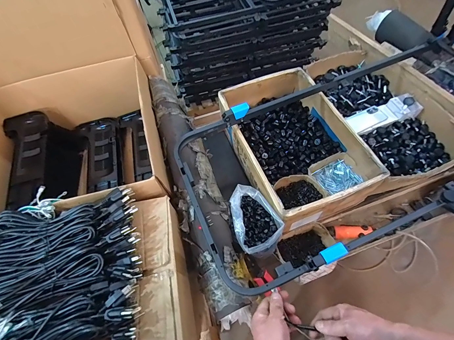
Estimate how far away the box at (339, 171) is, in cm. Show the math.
Opposite edges: (313, 180), (354, 161)
Actual size: about 14.8 cm
Size in the image = sqrt((354 - 313)^2 + (180 - 161)^2) = 45 px
Focal length: about 250 px
Depth = focal length * actual size / size in the image = 250 * 14.8 / 45 = 82.2 cm
